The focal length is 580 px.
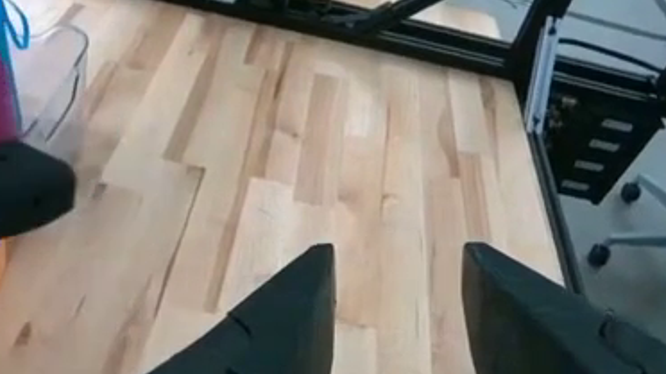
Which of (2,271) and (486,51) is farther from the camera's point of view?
(486,51)

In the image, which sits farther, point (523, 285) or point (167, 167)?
point (167, 167)

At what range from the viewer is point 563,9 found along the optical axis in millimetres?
716

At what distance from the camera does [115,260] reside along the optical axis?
479 mm

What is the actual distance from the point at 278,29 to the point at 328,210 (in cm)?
31.3

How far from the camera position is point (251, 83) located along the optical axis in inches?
26.53

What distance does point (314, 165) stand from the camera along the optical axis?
23.66 inches

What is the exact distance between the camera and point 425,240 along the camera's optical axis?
562 mm

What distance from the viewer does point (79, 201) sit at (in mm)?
510

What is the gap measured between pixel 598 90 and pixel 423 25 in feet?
0.86

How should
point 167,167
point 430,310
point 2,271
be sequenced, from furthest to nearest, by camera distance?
point 167,167 > point 430,310 > point 2,271

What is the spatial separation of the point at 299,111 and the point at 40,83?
0.27 meters

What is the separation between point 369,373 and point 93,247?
24.5 centimetres

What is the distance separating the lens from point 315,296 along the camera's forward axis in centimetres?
8.2

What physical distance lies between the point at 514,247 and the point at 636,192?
1.64 metres

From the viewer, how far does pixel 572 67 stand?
825 millimetres

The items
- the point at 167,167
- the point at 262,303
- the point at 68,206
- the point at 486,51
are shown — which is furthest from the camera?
the point at 486,51

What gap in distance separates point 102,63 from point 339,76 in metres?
0.27

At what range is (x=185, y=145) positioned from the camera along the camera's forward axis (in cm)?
58.3

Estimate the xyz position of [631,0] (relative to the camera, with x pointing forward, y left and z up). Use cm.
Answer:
(324.8, -172.8, 107.8)

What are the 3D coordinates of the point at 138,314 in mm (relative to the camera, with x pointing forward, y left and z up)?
(451, 148, -97)

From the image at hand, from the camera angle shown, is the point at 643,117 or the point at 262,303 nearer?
the point at 262,303

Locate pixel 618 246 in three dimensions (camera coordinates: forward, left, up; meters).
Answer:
(1.815, -0.906, -0.187)
